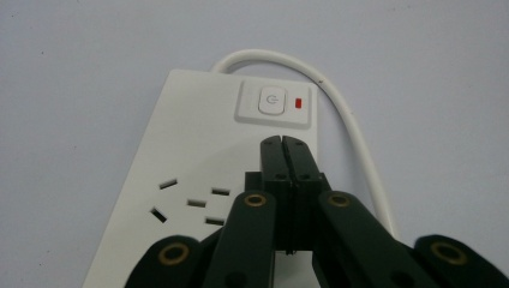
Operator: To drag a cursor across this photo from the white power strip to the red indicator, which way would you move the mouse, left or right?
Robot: Right.
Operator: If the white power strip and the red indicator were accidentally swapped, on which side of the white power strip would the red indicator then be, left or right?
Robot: Left.
